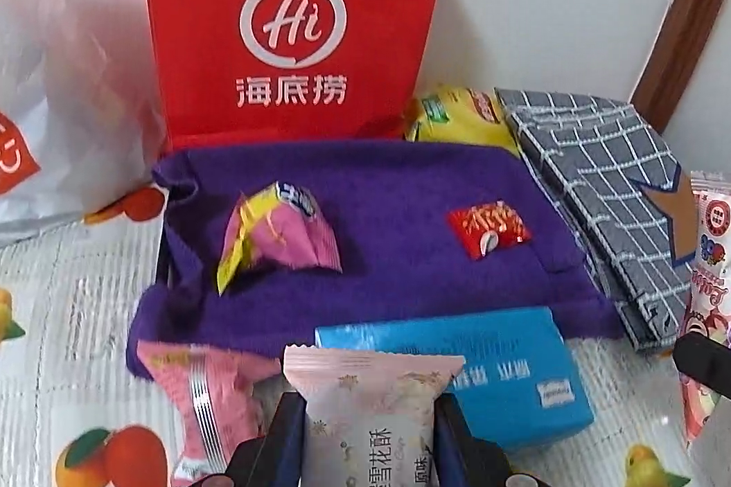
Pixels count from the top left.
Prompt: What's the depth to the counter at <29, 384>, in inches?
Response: 9.2 in

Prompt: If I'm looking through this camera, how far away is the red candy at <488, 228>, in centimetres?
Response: 34.9 cm

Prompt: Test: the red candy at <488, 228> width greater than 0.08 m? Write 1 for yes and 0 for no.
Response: 0

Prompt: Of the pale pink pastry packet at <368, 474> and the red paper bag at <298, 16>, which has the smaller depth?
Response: the pale pink pastry packet

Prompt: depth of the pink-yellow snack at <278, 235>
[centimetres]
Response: 26.5 cm

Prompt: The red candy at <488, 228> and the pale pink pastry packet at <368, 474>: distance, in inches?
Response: 11.3 in

